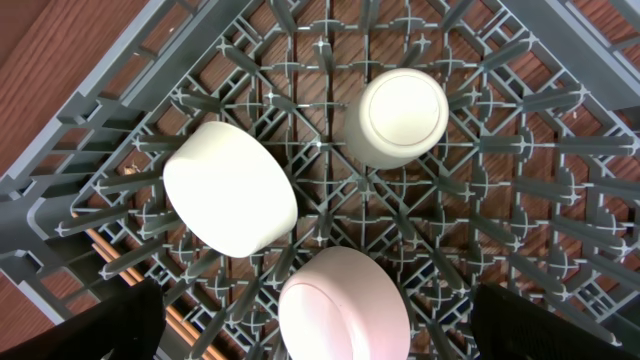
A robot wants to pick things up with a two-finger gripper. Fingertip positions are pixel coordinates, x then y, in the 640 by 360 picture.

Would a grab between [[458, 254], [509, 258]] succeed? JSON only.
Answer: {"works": false, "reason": "misses"}

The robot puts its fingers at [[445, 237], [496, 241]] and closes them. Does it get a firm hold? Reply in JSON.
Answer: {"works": false, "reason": "misses"}

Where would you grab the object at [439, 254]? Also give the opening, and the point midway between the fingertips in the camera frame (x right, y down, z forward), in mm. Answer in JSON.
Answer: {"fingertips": [[428, 271], [464, 266]], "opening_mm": 33, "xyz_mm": [121, 84, 301]}

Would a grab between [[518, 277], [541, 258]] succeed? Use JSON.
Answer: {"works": true}

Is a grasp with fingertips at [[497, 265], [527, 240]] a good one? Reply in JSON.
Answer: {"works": false, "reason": "misses"}

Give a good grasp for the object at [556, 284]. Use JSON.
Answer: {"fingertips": [[521, 287], [551, 261]]}

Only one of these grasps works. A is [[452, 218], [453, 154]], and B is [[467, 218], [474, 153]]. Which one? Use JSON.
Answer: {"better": "A", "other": "blocked"}

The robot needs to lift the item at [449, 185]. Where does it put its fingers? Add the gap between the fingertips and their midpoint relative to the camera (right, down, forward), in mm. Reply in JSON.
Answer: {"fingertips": [[442, 203], [456, 166]], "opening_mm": 36, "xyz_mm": [122, 6, 297]}

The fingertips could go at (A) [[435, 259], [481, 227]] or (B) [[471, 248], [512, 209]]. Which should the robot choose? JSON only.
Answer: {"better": "B", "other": "finger_hits_object"}

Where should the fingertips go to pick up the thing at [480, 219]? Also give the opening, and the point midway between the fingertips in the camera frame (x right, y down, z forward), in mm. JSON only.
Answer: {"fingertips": [[477, 242], [507, 217]], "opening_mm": 34, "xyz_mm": [158, 46, 292]}

